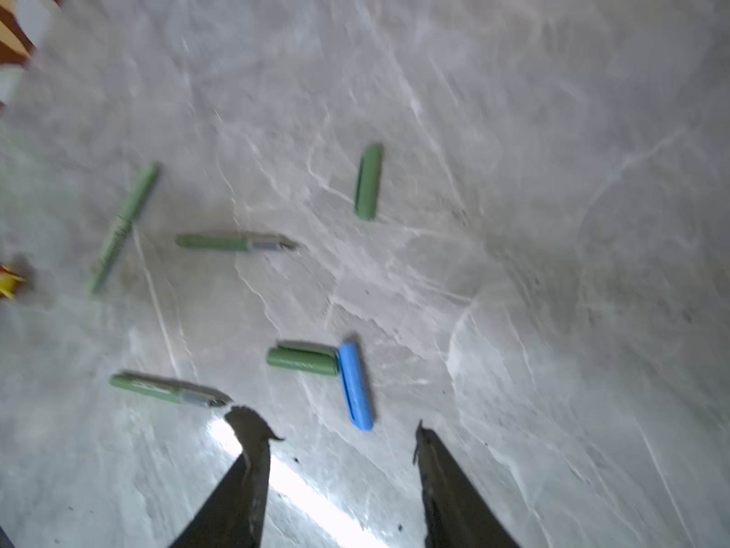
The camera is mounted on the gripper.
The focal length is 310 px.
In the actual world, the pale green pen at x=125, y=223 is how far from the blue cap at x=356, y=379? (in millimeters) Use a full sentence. The blue cap at x=356, y=379 lies at a distance from the pale green pen at x=125, y=223 of about 277mm.
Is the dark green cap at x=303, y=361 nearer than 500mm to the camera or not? yes
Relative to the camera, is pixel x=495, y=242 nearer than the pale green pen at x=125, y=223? yes
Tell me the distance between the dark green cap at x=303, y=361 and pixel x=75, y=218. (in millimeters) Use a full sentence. The 3D distance between the dark green cap at x=303, y=361 and pixel x=75, y=218 comes to 315mm.
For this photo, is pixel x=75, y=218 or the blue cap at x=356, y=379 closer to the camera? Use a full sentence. Between the blue cap at x=356, y=379 and pixel x=75, y=218, the nearer to the camera turns out to be the blue cap at x=356, y=379.
